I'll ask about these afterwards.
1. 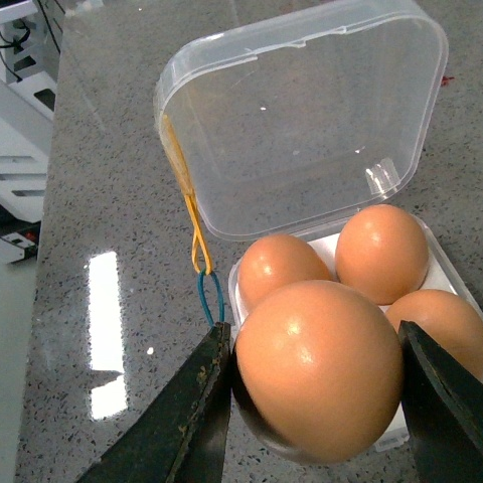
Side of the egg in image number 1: right.
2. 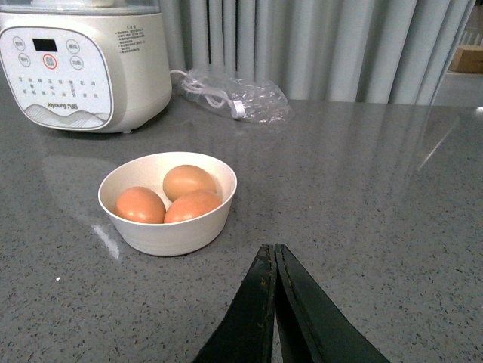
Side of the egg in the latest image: left.
